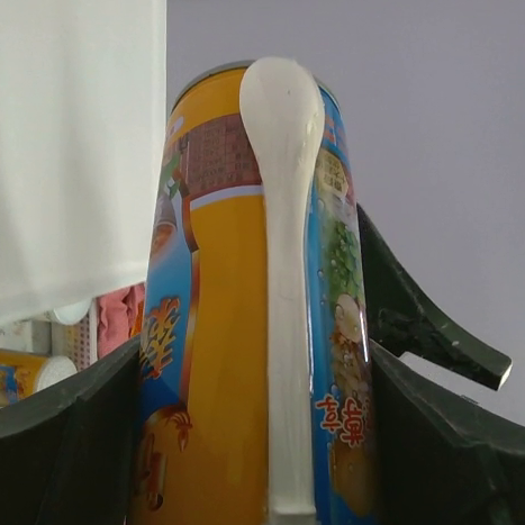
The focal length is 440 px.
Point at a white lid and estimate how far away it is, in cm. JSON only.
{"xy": [59, 368], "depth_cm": 50.5}
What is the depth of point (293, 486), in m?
0.081
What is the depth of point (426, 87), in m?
0.720
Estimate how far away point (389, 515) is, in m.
0.077
